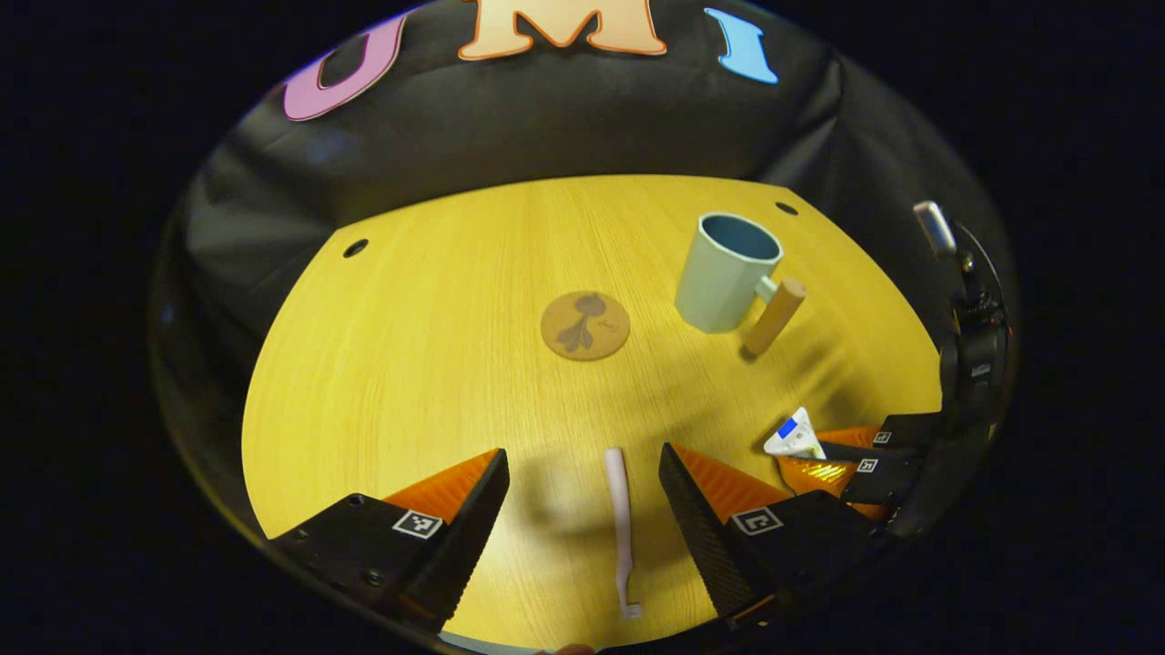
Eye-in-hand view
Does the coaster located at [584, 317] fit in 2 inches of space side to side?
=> no
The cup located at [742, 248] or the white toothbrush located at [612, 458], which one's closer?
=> white toothbrush
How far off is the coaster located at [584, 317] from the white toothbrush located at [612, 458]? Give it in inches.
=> 5.9
